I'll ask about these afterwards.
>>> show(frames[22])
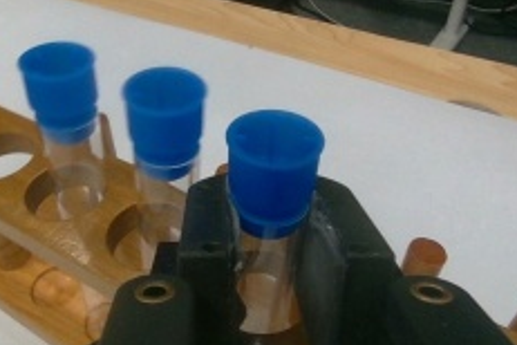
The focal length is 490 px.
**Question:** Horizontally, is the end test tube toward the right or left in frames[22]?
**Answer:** Left.

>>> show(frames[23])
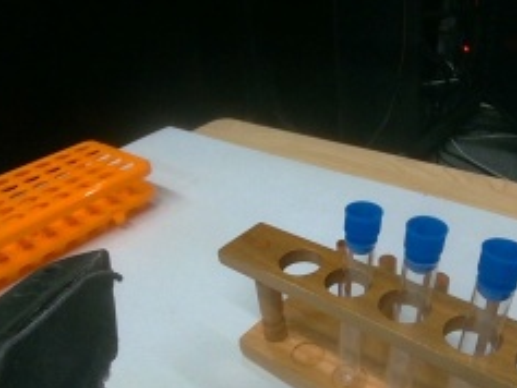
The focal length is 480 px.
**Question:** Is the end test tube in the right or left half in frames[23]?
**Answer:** Right.

